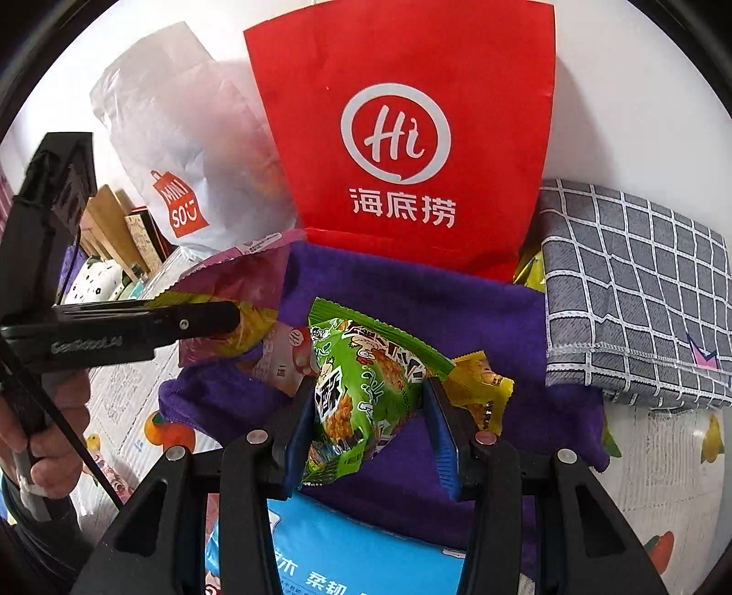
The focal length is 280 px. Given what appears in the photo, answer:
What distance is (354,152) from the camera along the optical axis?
0.657 feet

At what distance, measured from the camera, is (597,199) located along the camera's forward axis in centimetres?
22.0

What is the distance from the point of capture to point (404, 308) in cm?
26.7

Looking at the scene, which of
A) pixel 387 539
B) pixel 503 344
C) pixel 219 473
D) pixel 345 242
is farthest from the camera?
pixel 345 242

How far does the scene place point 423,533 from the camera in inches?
5.62

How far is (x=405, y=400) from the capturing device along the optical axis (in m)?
0.103

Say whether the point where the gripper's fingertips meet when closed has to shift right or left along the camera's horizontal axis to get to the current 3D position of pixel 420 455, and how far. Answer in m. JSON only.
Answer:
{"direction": "right", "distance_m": 0.034}

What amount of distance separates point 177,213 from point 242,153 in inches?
5.11

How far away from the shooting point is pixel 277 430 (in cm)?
8.0

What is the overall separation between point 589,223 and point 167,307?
357 millimetres

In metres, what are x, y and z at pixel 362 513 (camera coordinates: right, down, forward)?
(-0.006, 0.131, 0.149)

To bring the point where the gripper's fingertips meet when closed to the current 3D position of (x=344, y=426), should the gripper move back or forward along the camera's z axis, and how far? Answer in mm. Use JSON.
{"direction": "back", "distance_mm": 43}

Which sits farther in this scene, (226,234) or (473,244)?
(226,234)

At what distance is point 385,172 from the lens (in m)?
0.207

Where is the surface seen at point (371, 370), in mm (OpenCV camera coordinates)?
(0, 21, 97)

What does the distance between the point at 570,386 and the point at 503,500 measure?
0.170m

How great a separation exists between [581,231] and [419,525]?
0.970ft

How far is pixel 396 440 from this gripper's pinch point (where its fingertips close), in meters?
0.088

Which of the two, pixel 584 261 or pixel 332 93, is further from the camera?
pixel 584 261

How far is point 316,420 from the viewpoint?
9.6cm

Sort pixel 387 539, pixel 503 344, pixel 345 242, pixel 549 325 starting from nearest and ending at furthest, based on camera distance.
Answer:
pixel 387 539 → pixel 549 325 → pixel 503 344 → pixel 345 242

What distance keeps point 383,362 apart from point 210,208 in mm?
272

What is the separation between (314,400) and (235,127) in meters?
0.283

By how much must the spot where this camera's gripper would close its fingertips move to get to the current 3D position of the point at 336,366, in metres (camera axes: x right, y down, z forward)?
(-0.014, -0.016, -0.029)

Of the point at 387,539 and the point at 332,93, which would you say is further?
the point at 332,93

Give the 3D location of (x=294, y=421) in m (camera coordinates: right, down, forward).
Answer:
(-0.025, 0.036, 0.085)

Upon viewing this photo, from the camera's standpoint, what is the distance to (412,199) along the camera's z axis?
21.9 cm
